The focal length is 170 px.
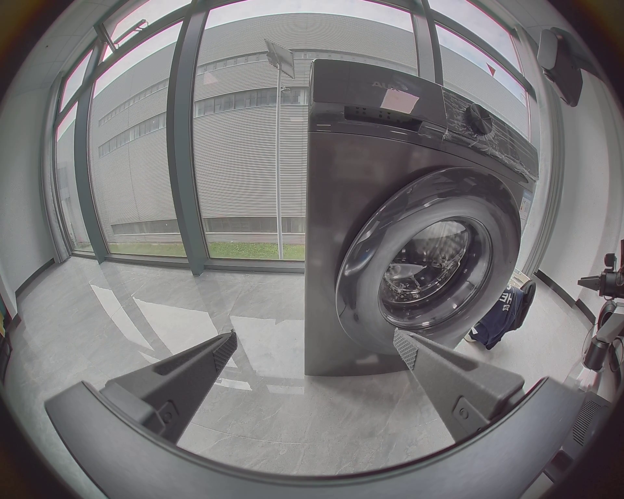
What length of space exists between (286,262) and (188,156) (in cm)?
96.0

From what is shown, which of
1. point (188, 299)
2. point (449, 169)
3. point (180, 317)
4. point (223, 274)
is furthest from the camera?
point (223, 274)

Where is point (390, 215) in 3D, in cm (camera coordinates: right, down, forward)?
(11.5, -5.1, 23.7)

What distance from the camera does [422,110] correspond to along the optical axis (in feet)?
0.597

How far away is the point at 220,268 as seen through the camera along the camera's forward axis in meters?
1.128

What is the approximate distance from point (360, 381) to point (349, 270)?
0.523m

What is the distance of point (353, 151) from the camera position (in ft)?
0.739

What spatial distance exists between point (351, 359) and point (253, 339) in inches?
17.16

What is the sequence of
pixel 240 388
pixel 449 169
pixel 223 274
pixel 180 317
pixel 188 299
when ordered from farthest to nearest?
pixel 223 274 → pixel 188 299 → pixel 180 317 → pixel 240 388 → pixel 449 169

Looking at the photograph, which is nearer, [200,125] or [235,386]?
[235,386]

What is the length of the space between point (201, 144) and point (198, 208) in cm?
41.9

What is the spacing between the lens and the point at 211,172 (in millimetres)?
911

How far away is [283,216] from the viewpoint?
104.7 centimetres

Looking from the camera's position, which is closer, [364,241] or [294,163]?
[364,241]

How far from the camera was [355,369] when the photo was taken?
19.81 inches

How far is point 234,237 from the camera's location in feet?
3.634

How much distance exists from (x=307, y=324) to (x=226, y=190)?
3.153 ft

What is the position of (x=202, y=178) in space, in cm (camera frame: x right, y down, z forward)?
(-71.0, -45.6, 92.3)

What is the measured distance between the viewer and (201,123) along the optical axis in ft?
2.520

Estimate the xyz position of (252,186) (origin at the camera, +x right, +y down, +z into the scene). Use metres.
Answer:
(-0.370, -0.381, 0.961)

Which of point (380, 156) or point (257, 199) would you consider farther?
point (257, 199)

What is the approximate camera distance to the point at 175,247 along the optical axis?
3.679 ft

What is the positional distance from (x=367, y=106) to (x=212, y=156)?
104.0cm
